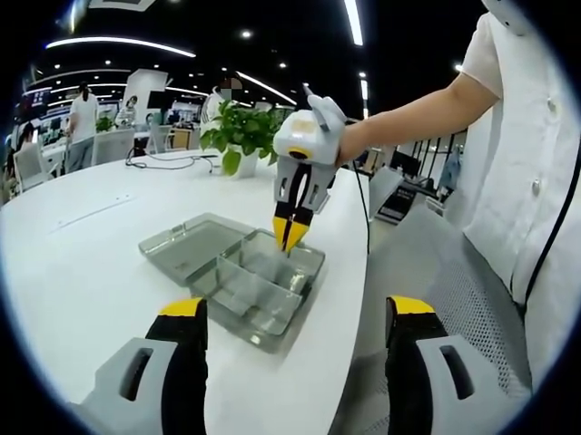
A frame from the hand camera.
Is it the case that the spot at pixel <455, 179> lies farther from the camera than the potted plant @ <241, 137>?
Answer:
yes
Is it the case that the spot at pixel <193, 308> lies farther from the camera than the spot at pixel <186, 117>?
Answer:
no
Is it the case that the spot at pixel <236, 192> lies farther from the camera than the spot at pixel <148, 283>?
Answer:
yes
